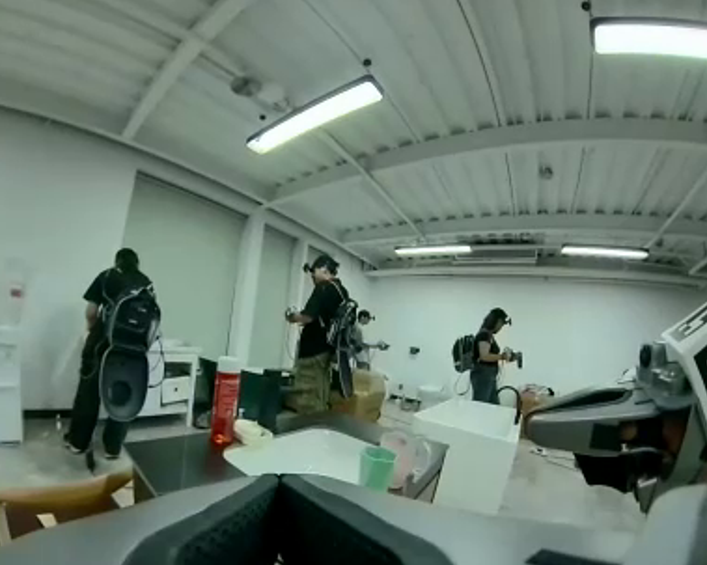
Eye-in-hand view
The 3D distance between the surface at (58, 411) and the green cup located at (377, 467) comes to 2841 mm.
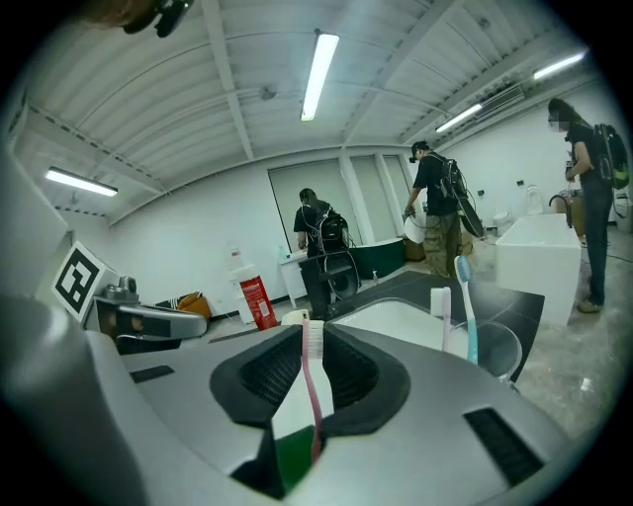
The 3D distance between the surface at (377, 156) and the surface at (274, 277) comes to 3619 mm.
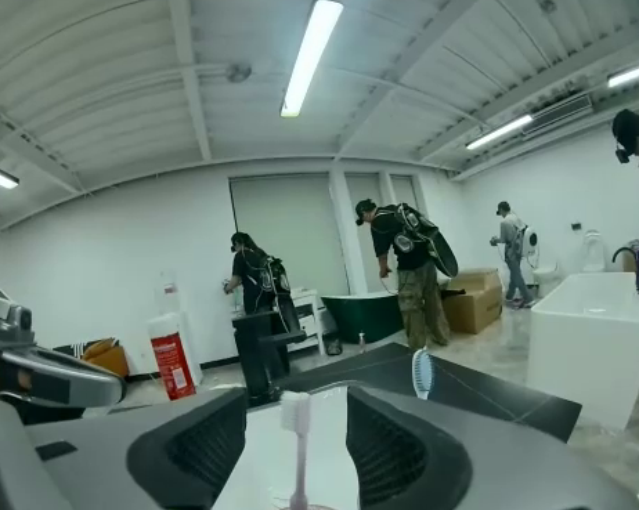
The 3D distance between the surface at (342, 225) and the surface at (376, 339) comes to 1735 mm.
